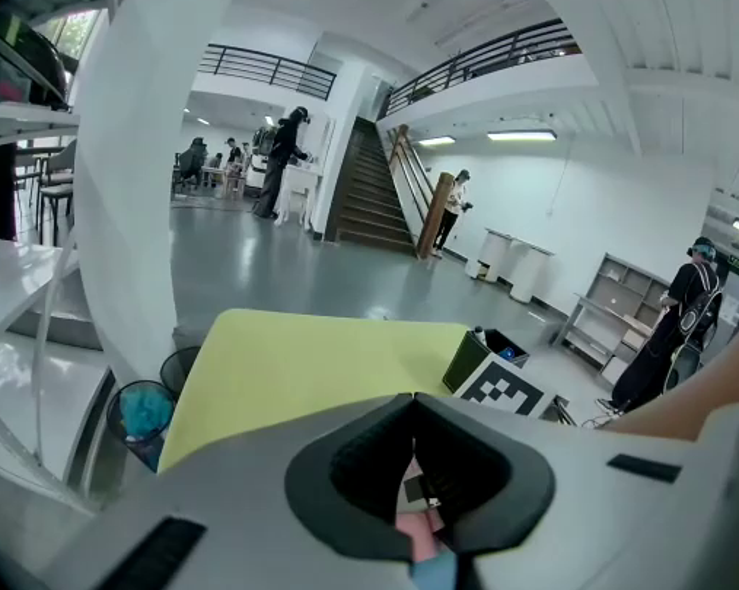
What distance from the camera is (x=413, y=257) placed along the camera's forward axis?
2.989 metres

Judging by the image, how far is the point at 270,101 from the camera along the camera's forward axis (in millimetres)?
4171

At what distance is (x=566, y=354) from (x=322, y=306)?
8.717 ft

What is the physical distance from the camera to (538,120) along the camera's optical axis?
77.77 inches

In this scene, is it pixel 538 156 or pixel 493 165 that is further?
pixel 493 165

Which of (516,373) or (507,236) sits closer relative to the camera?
(516,373)

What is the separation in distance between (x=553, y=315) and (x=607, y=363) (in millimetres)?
924

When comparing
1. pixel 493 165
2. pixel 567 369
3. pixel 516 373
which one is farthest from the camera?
pixel 493 165

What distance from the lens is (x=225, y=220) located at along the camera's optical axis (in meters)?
2.379

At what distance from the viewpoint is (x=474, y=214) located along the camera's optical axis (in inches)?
140.02

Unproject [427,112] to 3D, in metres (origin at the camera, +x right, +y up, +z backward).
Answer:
(0.879, 3.132, -3.007)

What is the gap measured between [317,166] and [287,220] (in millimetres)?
867

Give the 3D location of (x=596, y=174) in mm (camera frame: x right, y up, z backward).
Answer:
(2802, 1547, -1652)

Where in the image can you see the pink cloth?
[417,536]

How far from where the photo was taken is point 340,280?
1721 millimetres

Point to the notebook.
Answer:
(435, 580)

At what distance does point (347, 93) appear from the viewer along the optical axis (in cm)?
214.5

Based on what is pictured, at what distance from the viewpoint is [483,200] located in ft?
11.037

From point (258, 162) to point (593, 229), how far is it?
5976 mm
